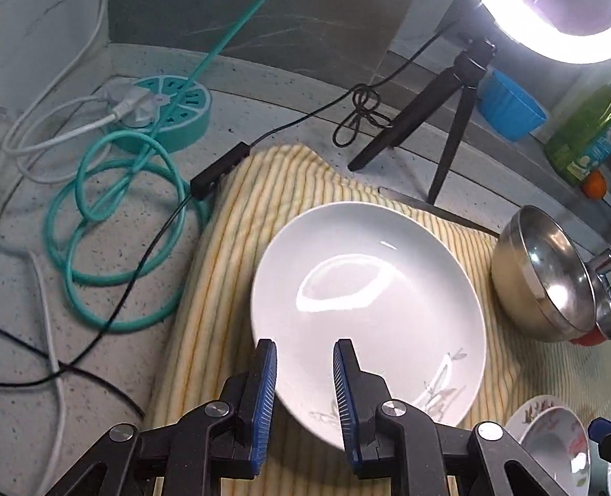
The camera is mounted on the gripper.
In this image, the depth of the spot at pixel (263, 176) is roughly 24.6 cm.
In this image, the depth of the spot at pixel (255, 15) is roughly 27.8 cm.
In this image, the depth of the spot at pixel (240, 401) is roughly 8.0 cm.
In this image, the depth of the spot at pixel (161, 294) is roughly 20.9 cm.
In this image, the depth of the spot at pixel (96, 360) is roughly 17.0 cm.
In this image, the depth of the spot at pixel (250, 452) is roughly 6.3 cm.
